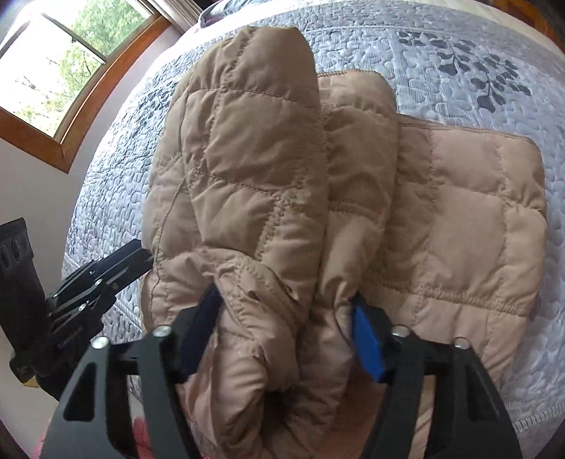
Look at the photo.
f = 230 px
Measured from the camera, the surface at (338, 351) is 9.6 cm away.
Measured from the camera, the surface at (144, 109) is 42.6 cm away.
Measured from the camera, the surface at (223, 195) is 12.5 cm away.
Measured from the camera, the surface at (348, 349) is 9.4 cm away.
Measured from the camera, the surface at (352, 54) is 21.9 cm away.
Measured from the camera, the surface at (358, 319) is 8.8 cm away.
